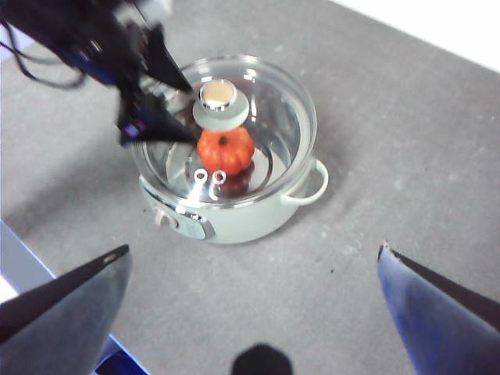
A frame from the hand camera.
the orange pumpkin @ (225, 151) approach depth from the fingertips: 34.6 cm
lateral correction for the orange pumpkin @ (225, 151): left
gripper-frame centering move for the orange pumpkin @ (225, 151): left by 4.1 cm and down by 5.5 cm
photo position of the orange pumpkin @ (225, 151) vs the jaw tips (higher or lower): higher
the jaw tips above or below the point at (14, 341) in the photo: above
